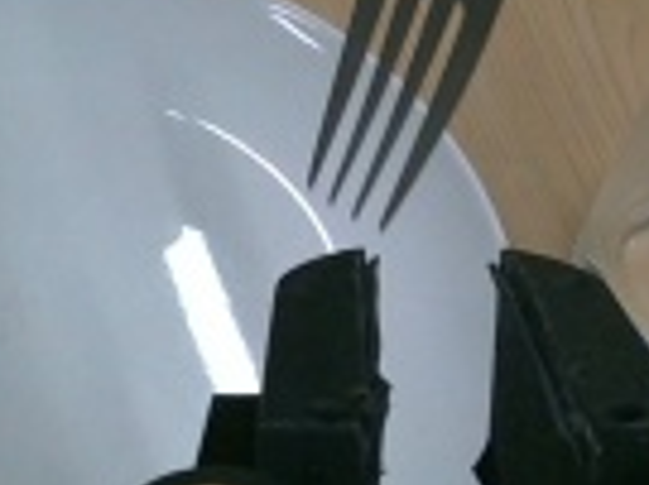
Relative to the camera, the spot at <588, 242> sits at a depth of 25.4cm.
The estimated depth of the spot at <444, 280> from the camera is 23.0cm.
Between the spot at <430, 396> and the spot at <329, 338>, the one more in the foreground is the spot at <329, 338>.
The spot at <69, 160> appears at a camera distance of 24.6cm.
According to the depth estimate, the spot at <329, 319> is 9.1cm from the camera.
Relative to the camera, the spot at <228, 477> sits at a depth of 7.2cm.
